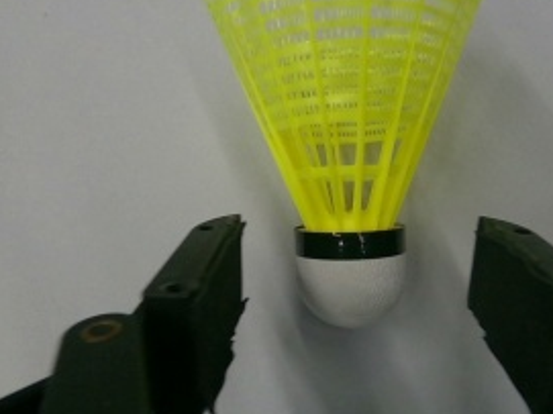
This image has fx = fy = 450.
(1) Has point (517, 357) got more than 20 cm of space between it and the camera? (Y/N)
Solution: N.
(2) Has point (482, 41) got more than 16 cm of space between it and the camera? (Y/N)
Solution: N.
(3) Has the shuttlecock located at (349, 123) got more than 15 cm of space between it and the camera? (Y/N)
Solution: N.
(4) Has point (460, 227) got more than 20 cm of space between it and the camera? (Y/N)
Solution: N.
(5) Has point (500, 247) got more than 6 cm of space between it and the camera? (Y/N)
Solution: Y.
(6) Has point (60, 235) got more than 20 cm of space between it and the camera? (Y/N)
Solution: N.
